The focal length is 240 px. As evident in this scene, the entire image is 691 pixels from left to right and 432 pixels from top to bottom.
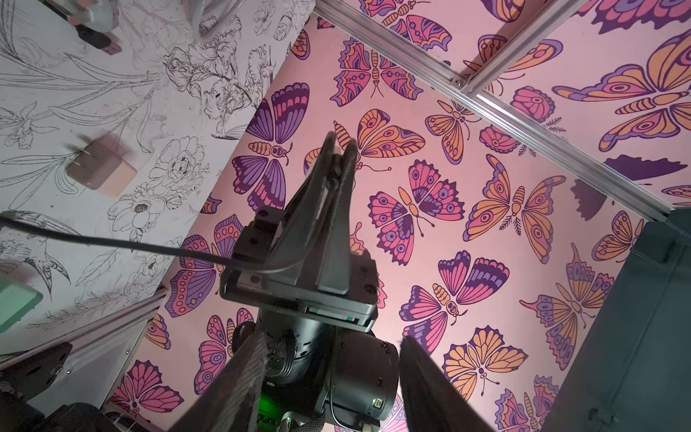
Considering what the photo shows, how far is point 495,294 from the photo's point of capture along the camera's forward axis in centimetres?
58.9

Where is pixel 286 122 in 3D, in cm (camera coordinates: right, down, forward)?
(-11.4, -20.1, 58.5)

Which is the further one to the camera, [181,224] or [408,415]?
[181,224]

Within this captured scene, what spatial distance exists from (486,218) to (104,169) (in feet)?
2.30

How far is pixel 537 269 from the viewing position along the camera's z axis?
592 millimetres

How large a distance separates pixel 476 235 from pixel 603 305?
353mm

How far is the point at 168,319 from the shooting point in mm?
570

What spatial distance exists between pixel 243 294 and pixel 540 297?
72.9 cm

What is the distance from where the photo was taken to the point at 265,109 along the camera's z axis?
1.912ft

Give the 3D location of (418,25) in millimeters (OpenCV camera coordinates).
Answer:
(179, -370, 513)

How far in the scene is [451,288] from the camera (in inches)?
23.08

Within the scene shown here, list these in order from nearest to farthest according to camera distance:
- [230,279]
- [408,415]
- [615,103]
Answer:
1. [408,415]
2. [230,279]
3. [615,103]

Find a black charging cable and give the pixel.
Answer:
(131,243)

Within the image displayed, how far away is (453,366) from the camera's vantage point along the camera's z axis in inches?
22.92

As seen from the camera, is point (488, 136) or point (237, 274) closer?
point (237, 274)

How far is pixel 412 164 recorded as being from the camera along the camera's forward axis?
59.0cm

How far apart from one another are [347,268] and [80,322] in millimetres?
468

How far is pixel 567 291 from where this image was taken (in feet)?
1.95
